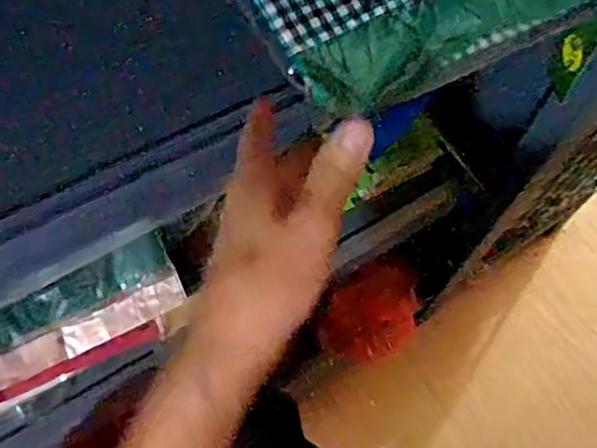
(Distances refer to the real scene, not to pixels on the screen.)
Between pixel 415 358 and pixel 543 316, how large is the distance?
29.3 cm

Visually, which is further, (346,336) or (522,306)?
(522,306)

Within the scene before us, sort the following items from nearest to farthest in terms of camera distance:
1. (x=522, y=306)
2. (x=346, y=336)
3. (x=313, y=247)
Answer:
(x=313, y=247)
(x=346, y=336)
(x=522, y=306)

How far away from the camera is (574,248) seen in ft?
4.630

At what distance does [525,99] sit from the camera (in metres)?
0.845

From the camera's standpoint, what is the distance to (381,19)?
393 millimetres

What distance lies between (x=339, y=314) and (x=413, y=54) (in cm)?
77.9

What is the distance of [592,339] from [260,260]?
125.8 cm

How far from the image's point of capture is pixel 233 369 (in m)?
0.268

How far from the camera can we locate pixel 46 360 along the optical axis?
0.586m

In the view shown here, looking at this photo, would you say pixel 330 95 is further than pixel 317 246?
Yes

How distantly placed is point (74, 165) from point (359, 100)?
0.919ft

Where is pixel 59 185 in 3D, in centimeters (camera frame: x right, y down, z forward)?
(-21.1, -3.5, 53.2)

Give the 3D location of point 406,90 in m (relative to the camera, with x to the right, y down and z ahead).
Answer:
(0.070, -0.088, 0.393)

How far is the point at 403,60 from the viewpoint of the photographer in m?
0.391

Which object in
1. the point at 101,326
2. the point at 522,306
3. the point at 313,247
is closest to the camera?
the point at 313,247

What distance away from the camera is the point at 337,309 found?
1.124m

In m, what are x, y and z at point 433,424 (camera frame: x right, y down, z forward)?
(0.271, 0.396, 1.308)

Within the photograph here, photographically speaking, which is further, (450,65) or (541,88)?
(541,88)

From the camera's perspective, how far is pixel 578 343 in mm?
1362

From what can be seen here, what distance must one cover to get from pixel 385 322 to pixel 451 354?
0.281 m

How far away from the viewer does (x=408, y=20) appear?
1.288 feet
